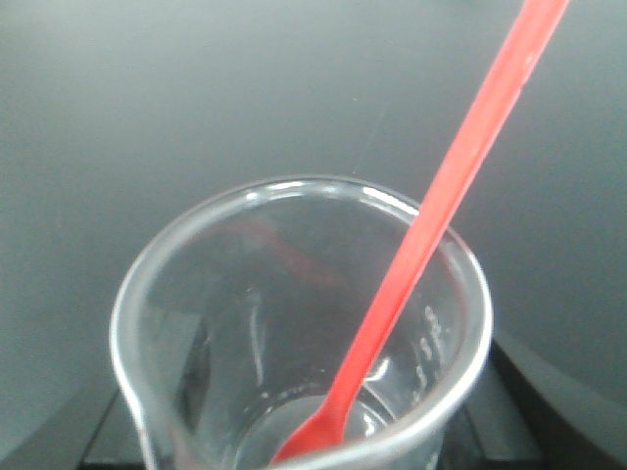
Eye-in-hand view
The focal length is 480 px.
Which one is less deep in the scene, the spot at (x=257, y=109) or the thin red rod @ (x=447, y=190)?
The thin red rod @ (x=447, y=190)
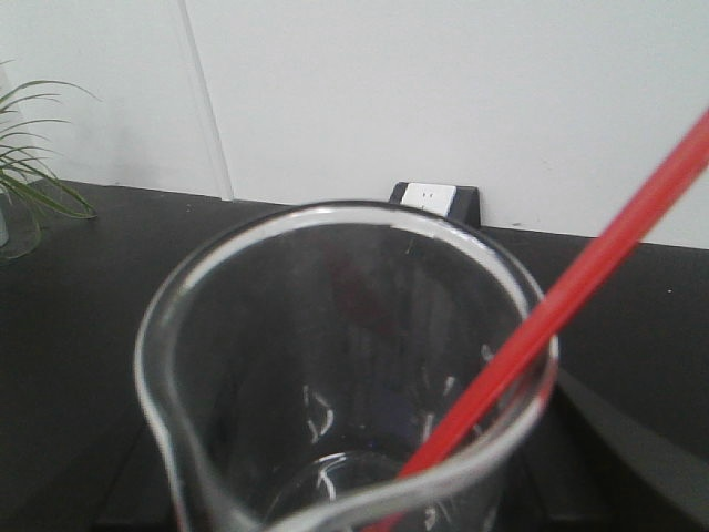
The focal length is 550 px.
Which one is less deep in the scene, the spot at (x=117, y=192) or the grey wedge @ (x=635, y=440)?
The grey wedge @ (x=635, y=440)
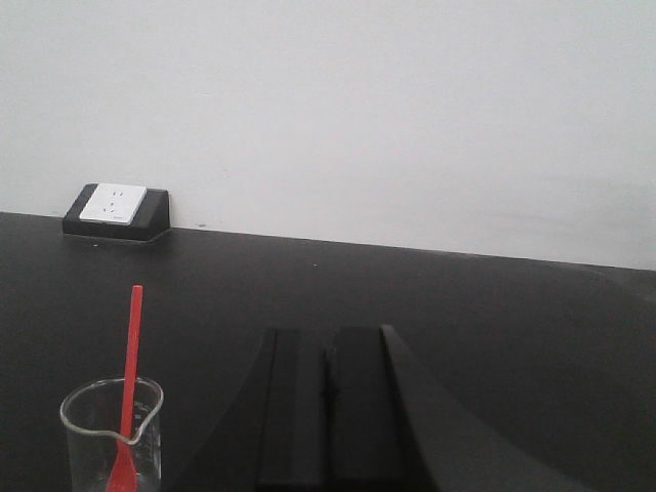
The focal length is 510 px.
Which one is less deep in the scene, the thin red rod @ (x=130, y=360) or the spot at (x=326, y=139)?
The thin red rod @ (x=130, y=360)
